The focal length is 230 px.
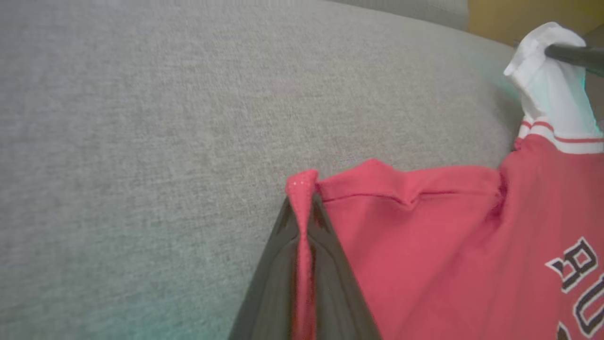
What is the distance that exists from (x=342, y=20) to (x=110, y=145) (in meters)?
0.200

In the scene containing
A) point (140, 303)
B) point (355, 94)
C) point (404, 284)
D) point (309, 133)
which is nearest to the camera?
point (140, 303)

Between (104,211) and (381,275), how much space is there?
113 millimetres

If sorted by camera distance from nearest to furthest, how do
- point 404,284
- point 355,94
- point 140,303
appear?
1. point 140,303
2. point 404,284
3. point 355,94

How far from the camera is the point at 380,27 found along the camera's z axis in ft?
0.705

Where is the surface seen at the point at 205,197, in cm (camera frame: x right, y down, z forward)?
(-4.1, 0.7, 9.8)

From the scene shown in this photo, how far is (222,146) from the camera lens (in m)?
0.110

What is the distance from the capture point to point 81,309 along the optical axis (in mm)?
72

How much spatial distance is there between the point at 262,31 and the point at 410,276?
0.173 metres

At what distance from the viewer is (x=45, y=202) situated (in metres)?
0.080

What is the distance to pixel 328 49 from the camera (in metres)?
0.170

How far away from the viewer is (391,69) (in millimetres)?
185

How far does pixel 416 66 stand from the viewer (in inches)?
7.92

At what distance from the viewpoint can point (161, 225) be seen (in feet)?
0.293

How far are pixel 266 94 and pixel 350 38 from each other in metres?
0.107

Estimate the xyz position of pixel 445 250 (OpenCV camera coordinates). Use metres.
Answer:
(0.068, 0.032, 0.108)

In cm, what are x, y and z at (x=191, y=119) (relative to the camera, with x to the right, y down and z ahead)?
(-5.4, -3.0, 11.1)

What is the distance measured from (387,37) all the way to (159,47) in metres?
0.188

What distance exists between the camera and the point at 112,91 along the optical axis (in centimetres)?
10.5

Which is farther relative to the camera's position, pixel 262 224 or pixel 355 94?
pixel 355 94

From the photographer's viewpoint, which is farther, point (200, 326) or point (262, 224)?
point (262, 224)

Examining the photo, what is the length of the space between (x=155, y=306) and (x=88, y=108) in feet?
0.294

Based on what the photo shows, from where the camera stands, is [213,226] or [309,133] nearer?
[213,226]
